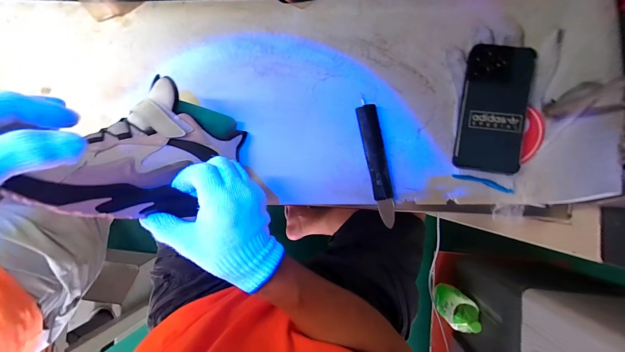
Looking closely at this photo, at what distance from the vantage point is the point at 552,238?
405 mm

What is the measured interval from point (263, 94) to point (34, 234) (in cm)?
60.8

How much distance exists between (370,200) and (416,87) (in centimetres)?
17.1

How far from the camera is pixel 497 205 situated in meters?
0.38

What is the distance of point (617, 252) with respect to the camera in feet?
0.95

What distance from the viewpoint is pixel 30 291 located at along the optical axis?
582 millimetres

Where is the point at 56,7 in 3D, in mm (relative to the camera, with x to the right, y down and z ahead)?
(-396, -260, 428)

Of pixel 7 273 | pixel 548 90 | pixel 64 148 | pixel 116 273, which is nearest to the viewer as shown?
pixel 64 148

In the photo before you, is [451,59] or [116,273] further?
[116,273]

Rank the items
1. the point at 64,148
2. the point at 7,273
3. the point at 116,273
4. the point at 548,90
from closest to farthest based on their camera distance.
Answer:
the point at 64,148 → the point at 548,90 → the point at 7,273 → the point at 116,273

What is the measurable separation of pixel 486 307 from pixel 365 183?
637 mm

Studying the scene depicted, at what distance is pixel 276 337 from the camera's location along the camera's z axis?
1.133 ft

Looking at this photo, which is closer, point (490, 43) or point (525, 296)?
point (490, 43)

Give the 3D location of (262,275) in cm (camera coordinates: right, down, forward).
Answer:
(-5.4, 10.9, 30.3)

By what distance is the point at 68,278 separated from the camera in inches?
24.81

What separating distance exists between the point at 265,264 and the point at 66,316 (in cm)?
68.3

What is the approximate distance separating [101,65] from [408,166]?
0.48 meters

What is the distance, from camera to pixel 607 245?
30.3cm

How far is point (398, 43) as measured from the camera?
1.277 feet

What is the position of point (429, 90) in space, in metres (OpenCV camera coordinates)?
(0.162, -0.118, 0.383)

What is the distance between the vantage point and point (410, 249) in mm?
567

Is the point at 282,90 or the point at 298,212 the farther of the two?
the point at 298,212

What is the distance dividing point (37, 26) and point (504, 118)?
2.256 feet
